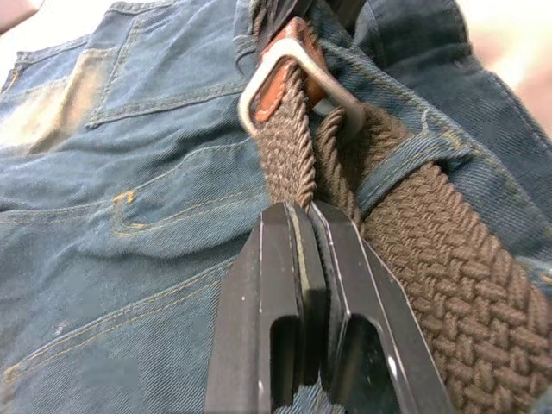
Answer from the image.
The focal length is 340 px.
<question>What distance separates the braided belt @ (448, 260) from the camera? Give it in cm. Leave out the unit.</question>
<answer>8.1</answer>
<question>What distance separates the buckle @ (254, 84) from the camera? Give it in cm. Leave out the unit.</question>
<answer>12.8</answer>
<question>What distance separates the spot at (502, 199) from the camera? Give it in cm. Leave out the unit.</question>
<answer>11.0</answer>
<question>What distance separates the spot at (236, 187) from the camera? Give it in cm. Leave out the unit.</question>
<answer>18.5</answer>
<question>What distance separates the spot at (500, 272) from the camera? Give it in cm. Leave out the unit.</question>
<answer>7.3</answer>
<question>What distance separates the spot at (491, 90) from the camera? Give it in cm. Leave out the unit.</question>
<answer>15.7</answer>
